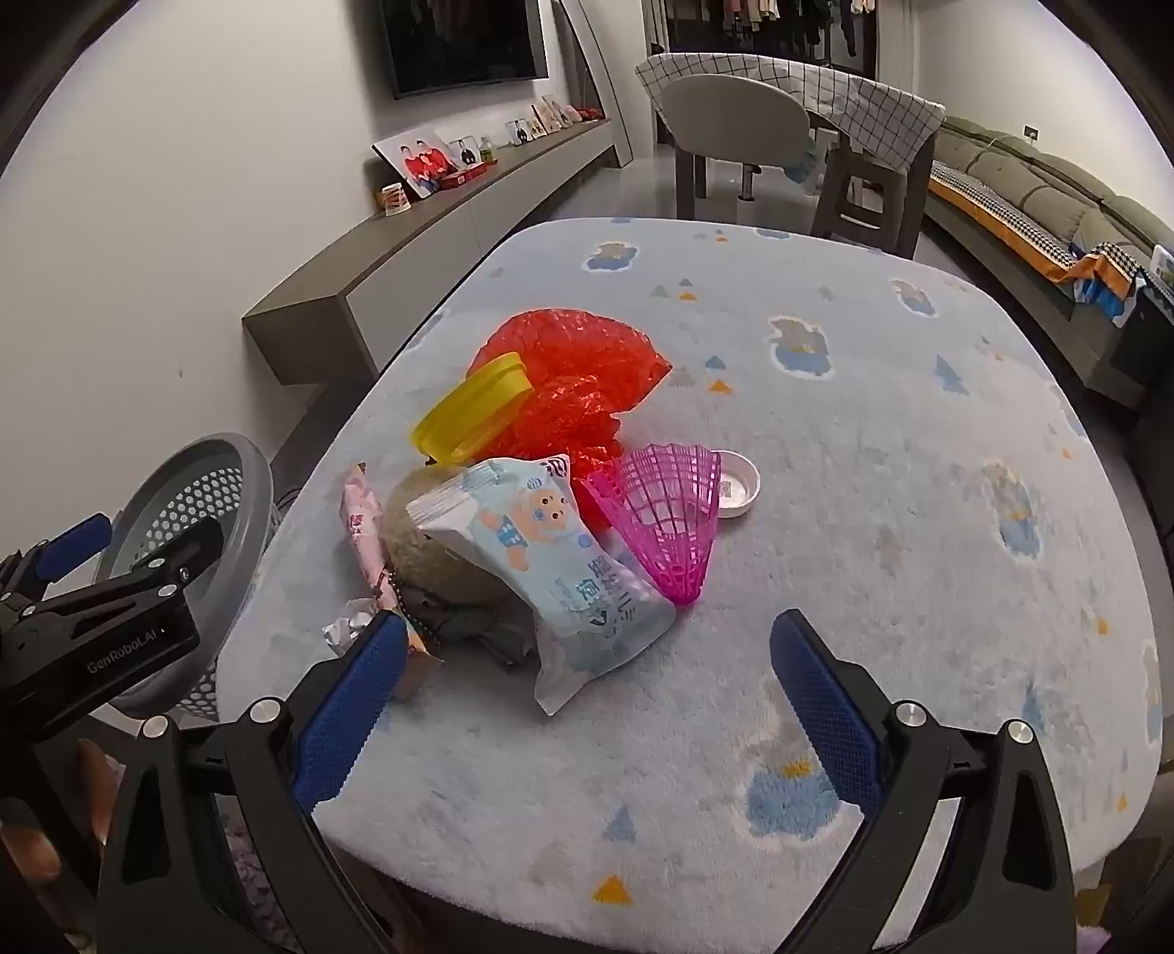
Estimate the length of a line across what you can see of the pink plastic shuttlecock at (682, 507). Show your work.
Real size ~ 4.6 cm
Edges: (629, 547), (719, 481)
Apparent size = sqrt((719 - 629)**2 + (547 - 481)**2) = 112 px
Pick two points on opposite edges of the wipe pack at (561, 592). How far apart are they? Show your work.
Real size ~ 10.4 cm
Edges: (474, 466), (614, 667)
Apparent size = sqrt((614 - 474)**2 + (667 - 466)**2) = 245 px
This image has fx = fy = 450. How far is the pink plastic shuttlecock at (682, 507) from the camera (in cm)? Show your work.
Depth = focal length * real size / apparent size = 450 * 4.6 / 112 = 18.5 cm
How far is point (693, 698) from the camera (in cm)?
18.2
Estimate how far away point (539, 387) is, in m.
0.221
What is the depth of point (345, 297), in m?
0.653
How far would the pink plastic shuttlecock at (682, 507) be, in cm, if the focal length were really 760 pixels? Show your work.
Depth = focal length * real size / apparent size = 760 * 4.6 / 112 = 31.2 cm
